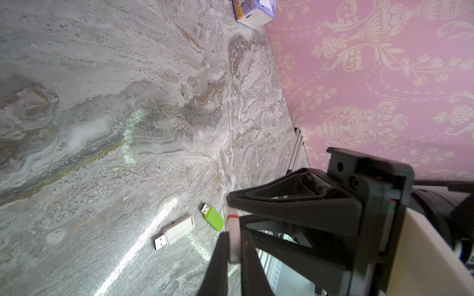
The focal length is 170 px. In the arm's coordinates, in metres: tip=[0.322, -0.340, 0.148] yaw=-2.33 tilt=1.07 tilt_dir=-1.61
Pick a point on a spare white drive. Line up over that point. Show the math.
Spare white drive: pixel (174, 232)
Where the gripper would land: (131, 209)
Gap right in the picture ≈ 0.047 m
Gap up in the picture ≈ -0.032 m
Picture right, in the arm's axes = (cos(yaw), sin(yaw)) = (cos(-2.33), sin(-2.33)) = (-0.688, -0.725)
Picture up, in the arm's axes = (-sin(yaw), cos(yaw)) = (0.725, -0.688)
Move = gap right * picture right + gap up * picture up = 0.047 * (-0.688, -0.725) + (-0.032) * (0.725, -0.688) = (-0.056, -0.012) m
Goal = tip + move = (0.322, -0.340) + (-0.056, -0.012) = (0.266, -0.352) m
Length of the move = sqrt((-0.056)^2 + (-0.012)^2) = 0.057 m
Lined up before moving (within 0.02 m)? 0.057 >= 0.02, so no
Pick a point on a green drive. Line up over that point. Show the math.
Green drive: pixel (212, 216)
Where the gripper would land: (131, 209)
Gap right in the picture ≈ 0.112 m
Gap up in the picture ≈ -0.028 m
Picture right, in the arm's axes = (cos(yaw), sin(yaw)) = (cos(-2.33), sin(-2.33)) = (-0.688, -0.725)
Picture up, in the arm's axes = (-sin(yaw), cos(yaw)) = (0.725, -0.688)
Move = gap right * picture right + gap up * picture up = 0.112 * (-0.688, -0.725) + (-0.028) * (0.725, -0.688) = (-0.097, -0.062) m
Goal = tip + move = (0.322, -0.340) + (-0.097, -0.062) = (0.225, -0.402) m
Length of the move = sqrt((-0.097)^2 + (-0.062)^2) = 0.115 m
Lined up before moving (within 0.02 m)? 0.115 >= 0.02, so no
